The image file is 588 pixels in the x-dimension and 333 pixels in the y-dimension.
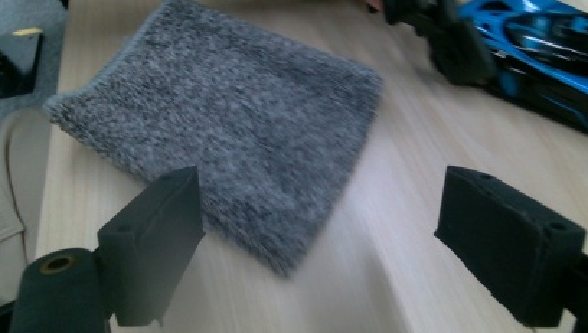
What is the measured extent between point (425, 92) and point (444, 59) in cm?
2.1

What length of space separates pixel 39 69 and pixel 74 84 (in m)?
1.36

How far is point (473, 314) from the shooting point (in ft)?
0.43

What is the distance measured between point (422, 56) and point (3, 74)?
62.39 inches

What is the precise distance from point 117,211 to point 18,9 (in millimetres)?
1837

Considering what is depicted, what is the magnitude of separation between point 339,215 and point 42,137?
0.25m

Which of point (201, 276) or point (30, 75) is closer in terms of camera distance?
point (201, 276)

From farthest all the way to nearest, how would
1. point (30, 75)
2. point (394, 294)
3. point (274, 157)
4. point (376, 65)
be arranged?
point (30, 75) → point (376, 65) → point (274, 157) → point (394, 294)

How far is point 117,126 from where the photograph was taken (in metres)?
0.15

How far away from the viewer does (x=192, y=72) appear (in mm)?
172

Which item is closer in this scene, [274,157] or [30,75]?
[274,157]

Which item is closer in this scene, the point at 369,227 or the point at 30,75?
the point at 369,227

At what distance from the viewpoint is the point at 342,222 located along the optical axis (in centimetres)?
15.3

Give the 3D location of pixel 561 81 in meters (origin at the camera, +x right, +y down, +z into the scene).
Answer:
(0.134, -0.043, 0.157)

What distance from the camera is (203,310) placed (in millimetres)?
138

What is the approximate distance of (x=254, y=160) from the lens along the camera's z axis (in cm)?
15.8

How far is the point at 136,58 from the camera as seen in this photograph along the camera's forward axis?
0.554 ft

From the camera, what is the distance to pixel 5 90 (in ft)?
3.80

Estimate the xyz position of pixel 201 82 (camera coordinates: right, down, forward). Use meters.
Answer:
(-0.051, -0.046, 0.170)

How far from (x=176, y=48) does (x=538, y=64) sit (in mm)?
194

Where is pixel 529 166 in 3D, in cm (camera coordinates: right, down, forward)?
(12.3, 0.0, 16.3)

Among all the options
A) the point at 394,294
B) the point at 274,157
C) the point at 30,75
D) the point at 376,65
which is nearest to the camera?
the point at 394,294

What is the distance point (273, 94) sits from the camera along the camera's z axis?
0.17m
